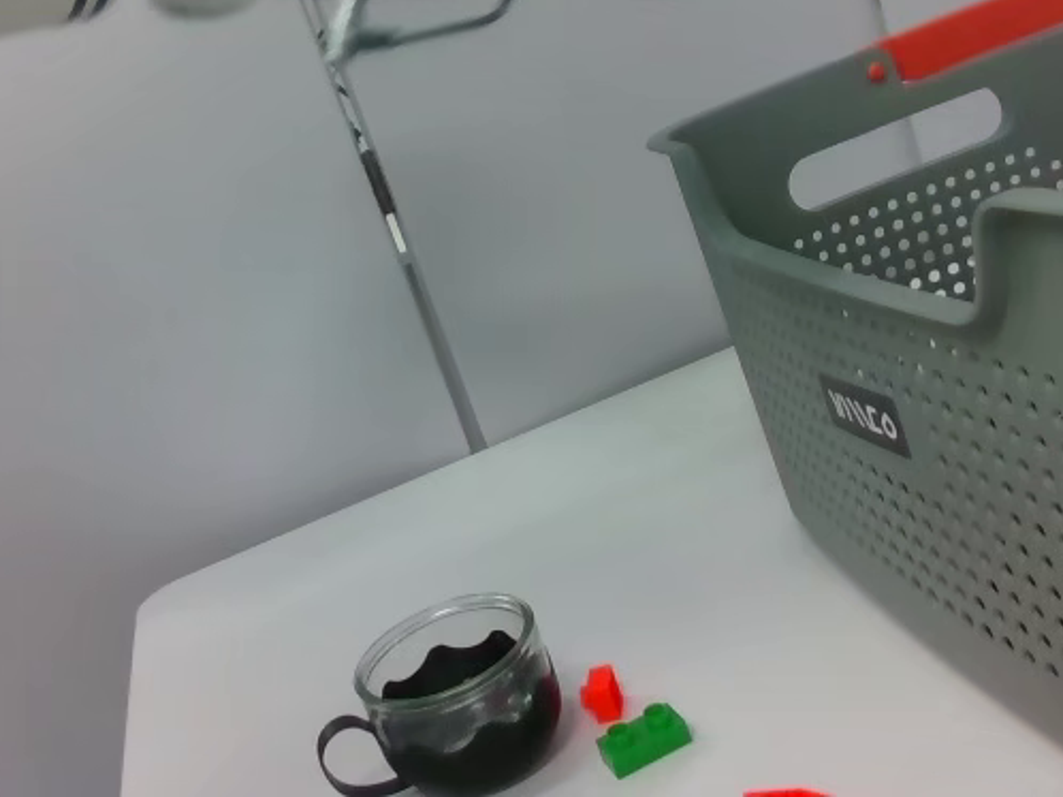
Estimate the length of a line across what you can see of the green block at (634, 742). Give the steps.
True size ≈ 3.2 cm
Edge pixels: (603, 760), (680, 718)
Size in pixels = √((680 − 603)² + (760 − 718)²) = 88 px
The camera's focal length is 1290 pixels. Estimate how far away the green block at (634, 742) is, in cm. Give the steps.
Depth = focal length × true size / size in pixels = 1290 × 3.2 / 88 = 46.9 cm
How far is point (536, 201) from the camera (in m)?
0.852
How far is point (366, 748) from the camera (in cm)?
56.3
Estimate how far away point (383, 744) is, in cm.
50.8
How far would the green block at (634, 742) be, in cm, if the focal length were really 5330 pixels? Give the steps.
Depth = focal length × true size / size in pixels = 5330 × 3.2 / 88 = 193.8 cm
